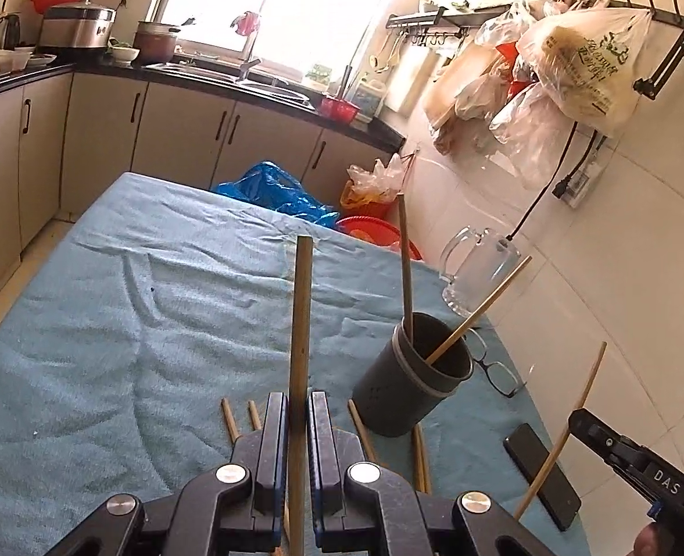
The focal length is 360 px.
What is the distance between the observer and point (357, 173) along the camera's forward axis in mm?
1322

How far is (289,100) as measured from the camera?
1.370 meters

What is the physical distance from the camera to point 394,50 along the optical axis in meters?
1.578

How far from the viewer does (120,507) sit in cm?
5.2

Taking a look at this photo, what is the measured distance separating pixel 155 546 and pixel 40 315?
30.0 cm

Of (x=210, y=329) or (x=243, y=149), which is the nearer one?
(x=210, y=329)

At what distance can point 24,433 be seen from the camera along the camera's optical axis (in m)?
0.158

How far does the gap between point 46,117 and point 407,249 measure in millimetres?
1433

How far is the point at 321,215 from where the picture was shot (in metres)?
0.820

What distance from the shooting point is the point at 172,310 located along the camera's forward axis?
12.81 inches

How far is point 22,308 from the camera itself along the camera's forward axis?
23.0 cm

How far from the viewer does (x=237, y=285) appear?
0.404m

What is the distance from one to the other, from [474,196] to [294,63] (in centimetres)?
133.5

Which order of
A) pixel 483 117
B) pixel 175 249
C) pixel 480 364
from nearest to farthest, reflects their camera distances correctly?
pixel 175 249 → pixel 480 364 → pixel 483 117

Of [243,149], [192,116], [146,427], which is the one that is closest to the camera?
[146,427]

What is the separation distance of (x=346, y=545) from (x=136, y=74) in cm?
154.4

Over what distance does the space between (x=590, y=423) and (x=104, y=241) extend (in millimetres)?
505

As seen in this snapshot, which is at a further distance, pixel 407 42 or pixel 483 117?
pixel 407 42

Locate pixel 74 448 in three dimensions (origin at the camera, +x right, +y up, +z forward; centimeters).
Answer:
(-18.4, -11.6, 17.6)

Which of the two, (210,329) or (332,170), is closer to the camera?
(210,329)

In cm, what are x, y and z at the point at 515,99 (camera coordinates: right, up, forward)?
(40.4, 41.1, 67.6)

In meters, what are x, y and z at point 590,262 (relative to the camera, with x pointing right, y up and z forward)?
(0.505, 0.044, 0.595)

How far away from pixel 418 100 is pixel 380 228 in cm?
74.6
